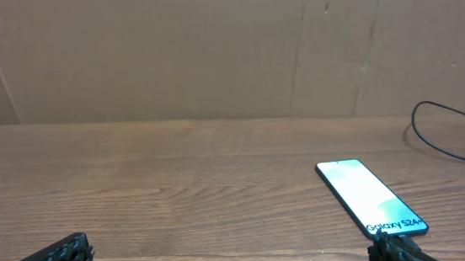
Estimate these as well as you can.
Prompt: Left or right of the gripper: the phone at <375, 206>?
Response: Right.

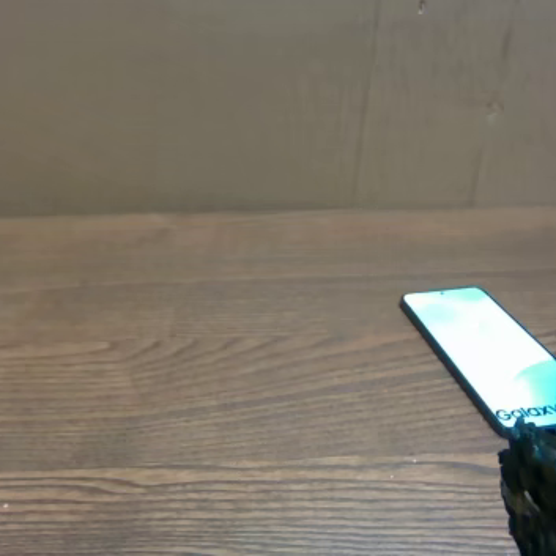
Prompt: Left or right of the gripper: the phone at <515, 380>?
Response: Right.

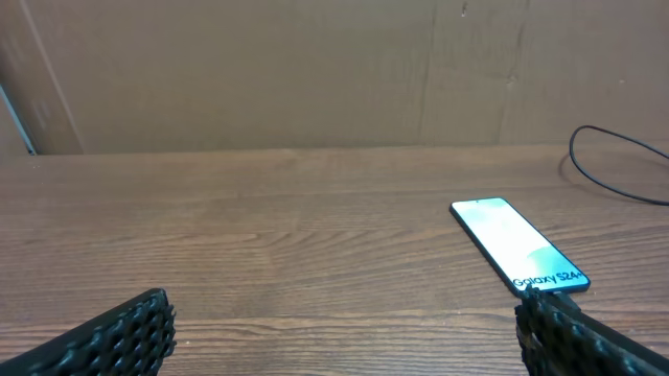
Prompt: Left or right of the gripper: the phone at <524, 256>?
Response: Right.

